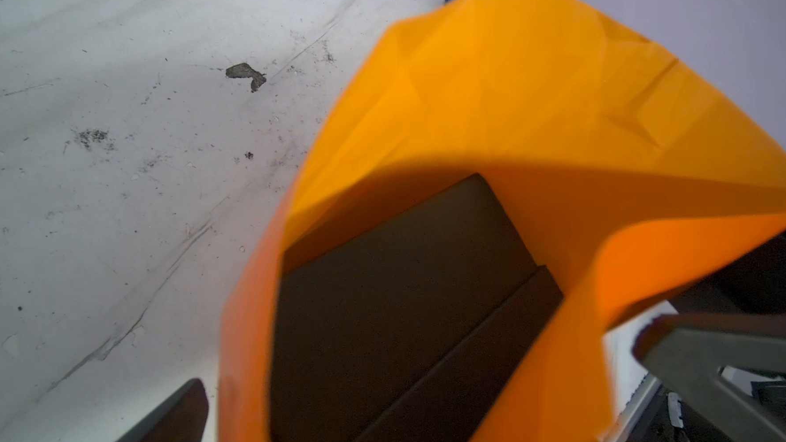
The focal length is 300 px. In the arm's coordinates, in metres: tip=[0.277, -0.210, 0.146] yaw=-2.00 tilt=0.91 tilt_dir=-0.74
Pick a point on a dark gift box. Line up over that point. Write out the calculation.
Dark gift box: at (402, 310)
Going straight down, the gripper lands at: (286, 377)
Offset right in the image ~ 0.018 m
Offset up in the image ~ 0.027 m
Image right, in the arm's axes = (cos(yaw), sin(yaw)) = (cos(-2.00), sin(-2.00)) = (-0.416, -0.909)
Image up, in the arm's axes = (-sin(yaw), cos(yaw)) = (0.909, -0.416)
Move = offset right * image right + offset up * image up = 0.018 * (-0.416, -0.909) + 0.027 * (0.909, -0.416) = (0.017, -0.028) m
New position = tip + move = (0.277, -0.210) + (0.017, -0.028) = (0.294, -0.238) m
Length of the move = sqrt(0.017**2 + (-0.028)**2) = 0.033 m
Lined up already (within 0.02 m)? 0.033 >= 0.02, so no
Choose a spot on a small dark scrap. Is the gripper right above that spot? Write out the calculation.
Small dark scrap: at (246, 72)
Going straight down, the gripper lands at: (286, 377)
Offset right in the image ~ -0.056 m
Offset up in the image ~ 0.228 m
Image right, in the arm's axes = (cos(yaw), sin(yaw)) = (cos(-2.00), sin(-2.00)) = (-0.416, -0.909)
Image up, in the arm's axes = (-sin(yaw), cos(yaw)) = (0.909, -0.416)
Move = offset right * image right + offset up * image up = -0.056 * (-0.416, -0.909) + 0.228 * (0.909, -0.416) = (0.231, -0.044) m
New position = tip + move = (0.277, -0.210) + (0.231, -0.044) = (0.508, -0.254) m
Length of the move = sqrt(0.231**2 + (-0.044)**2) = 0.235 m
Lined up (within 0.02 m)? 0.235 >= 0.02, so no
